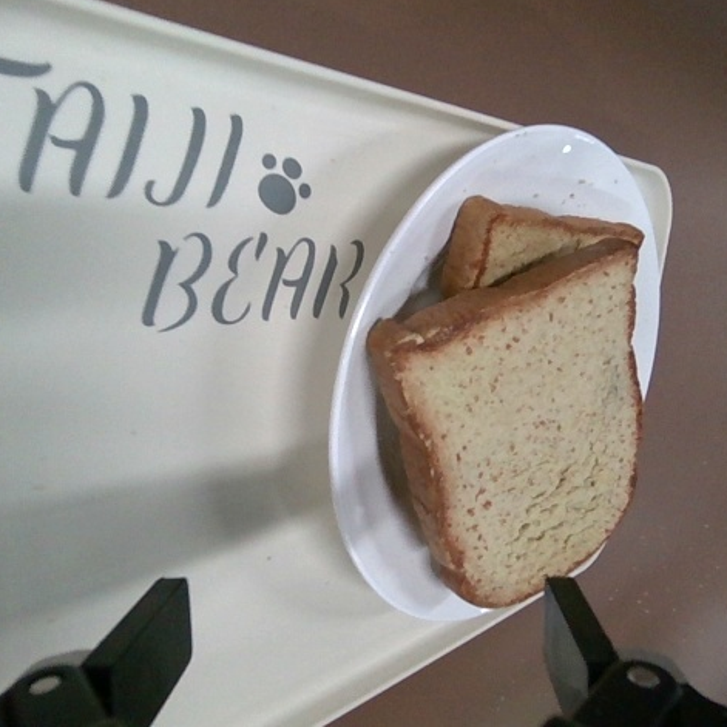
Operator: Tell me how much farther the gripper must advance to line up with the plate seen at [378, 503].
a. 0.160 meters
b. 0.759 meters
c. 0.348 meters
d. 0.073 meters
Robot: d. 0.073 meters
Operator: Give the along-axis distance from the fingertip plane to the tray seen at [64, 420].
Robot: 0.010 meters.
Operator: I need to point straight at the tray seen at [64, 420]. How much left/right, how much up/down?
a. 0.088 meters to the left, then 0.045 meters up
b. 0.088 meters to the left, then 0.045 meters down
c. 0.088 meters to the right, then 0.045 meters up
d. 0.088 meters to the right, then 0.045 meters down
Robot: a. 0.088 meters to the left, then 0.045 meters up
